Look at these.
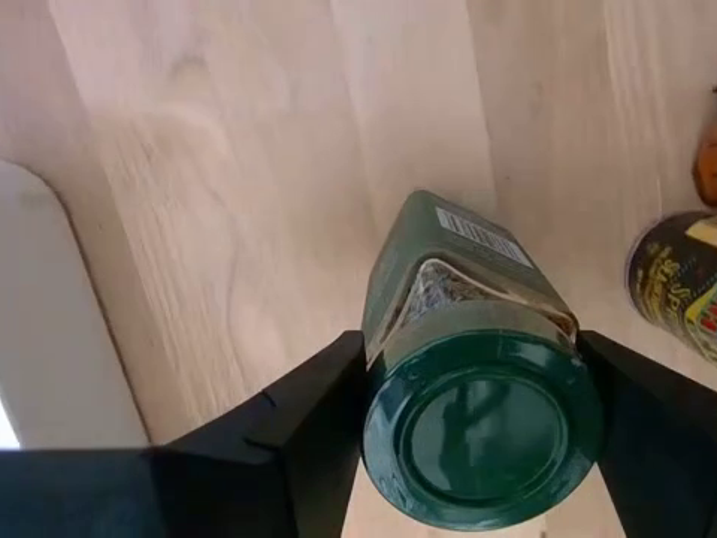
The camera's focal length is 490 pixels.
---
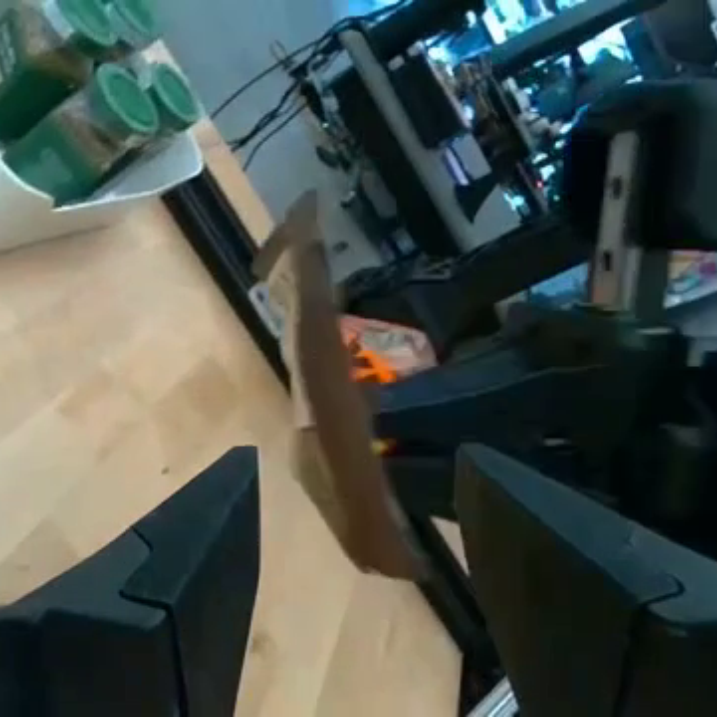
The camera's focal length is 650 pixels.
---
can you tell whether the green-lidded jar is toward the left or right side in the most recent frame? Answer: left
